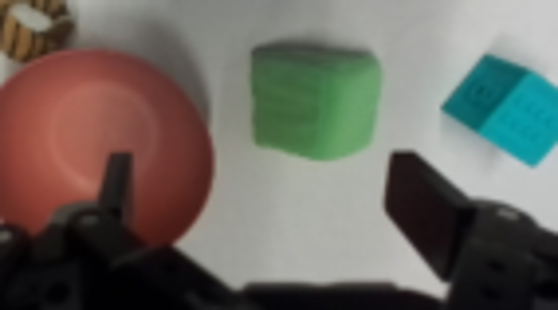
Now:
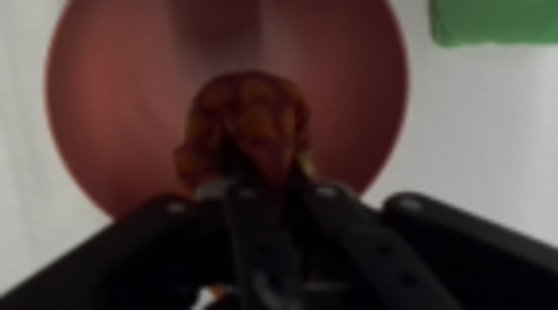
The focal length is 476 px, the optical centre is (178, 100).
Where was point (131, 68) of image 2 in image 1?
[45, 124]
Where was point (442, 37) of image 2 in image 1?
[257, 140]
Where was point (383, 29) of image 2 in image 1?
[204, 134]
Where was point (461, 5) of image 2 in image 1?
[267, 123]
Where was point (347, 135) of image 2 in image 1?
[183, 195]
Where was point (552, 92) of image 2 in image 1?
[328, 186]
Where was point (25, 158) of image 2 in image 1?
out of view
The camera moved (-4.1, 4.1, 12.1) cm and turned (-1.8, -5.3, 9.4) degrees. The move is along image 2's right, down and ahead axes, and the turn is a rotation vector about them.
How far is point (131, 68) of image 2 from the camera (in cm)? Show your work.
Same point in image 1: (45, 124)
Lens distortion: small
Corrected for the turn = (45, 124) rotated by (1.8, 5.3, -9.4) degrees = (96, 126)
Parallax in y = 126 - 68 = 58 px
Pixels from centre = 126 - 100 = 26 px
Depth = (focal length · move down - pixels from centre · move ahead) / parallax = (476 · 4.1 - 26 · 12.1) / 58 = (1951.6 - 314.6) / 58 = 1637 / 58 = 28.2 cm
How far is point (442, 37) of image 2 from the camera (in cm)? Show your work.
Same point in image 1: (257, 140)
Lens distortion: small
Corrected for the turn = (257, 140) rotated by (1.8, 5.3, -9.4) degrees = (307, 108)
Parallax in x = 307 - 442 = -135 px
Pixels from centre = 307 - 178 = 129 px
Depth = (focal length · move right - pixels from centre · move ahead) / parallax = (476 · (-4.1) - 129 · 12.1) / (-135) = (-1951.6 - 1560.9) / (-135) = -3512.5 / (-135) = 26.0 cm
